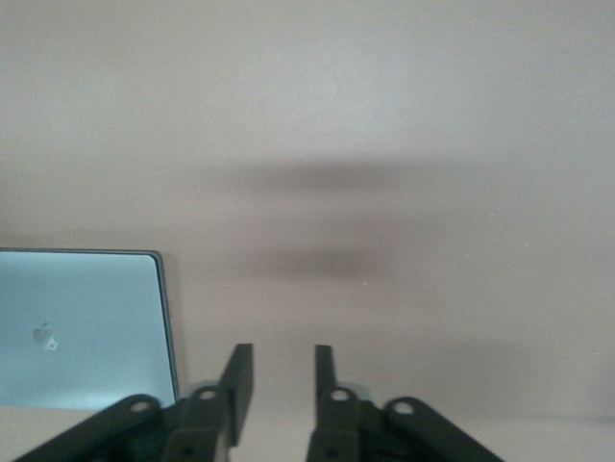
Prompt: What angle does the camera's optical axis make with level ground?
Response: 75 deg

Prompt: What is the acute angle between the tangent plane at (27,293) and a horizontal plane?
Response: 1 deg

